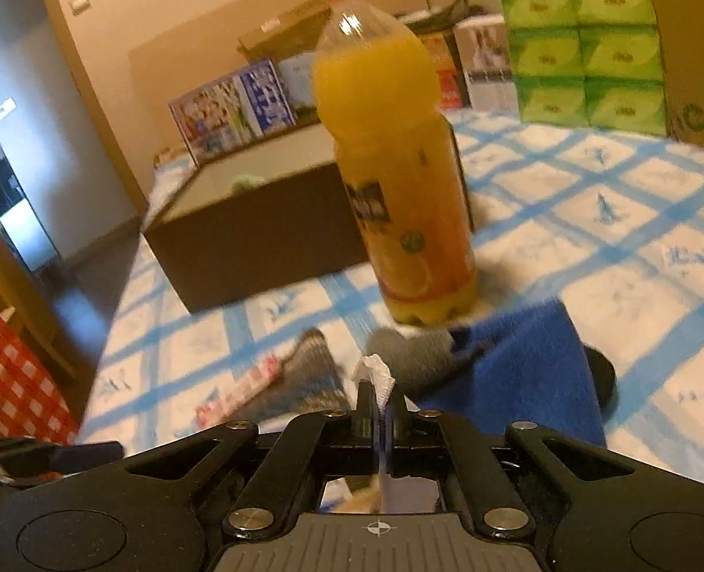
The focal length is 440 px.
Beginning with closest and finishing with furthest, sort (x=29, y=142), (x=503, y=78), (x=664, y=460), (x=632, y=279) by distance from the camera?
(x=664, y=460), (x=632, y=279), (x=503, y=78), (x=29, y=142)

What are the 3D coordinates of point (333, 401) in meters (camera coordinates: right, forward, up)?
(-0.012, 0.261, -0.071)

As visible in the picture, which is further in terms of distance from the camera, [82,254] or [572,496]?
[82,254]

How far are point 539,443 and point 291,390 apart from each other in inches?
8.84

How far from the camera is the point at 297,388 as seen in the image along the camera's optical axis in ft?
0.934

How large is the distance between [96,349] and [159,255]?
1614mm

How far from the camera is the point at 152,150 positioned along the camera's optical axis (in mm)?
1706

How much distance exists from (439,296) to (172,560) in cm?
30.3

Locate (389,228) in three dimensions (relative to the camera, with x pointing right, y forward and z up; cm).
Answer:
(2.7, 30.7, 4.1)

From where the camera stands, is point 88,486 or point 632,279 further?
point 632,279

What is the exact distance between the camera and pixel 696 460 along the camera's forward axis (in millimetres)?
171

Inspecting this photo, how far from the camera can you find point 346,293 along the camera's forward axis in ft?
1.409

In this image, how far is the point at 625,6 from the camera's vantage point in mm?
422

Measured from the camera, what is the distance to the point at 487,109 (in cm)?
76.2

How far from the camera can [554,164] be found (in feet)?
1.674

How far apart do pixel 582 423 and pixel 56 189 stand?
3.302 m

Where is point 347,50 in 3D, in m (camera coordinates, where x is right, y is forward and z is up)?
(-0.005, 0.256, 0.155)

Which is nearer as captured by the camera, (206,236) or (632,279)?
(632,279)

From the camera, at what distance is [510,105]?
713 mm

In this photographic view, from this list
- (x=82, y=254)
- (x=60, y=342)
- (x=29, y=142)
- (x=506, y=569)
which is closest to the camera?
(x=506, y=569)

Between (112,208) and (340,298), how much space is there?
290.1cm

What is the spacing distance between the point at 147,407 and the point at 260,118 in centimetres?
84.1

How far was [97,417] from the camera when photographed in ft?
1.279
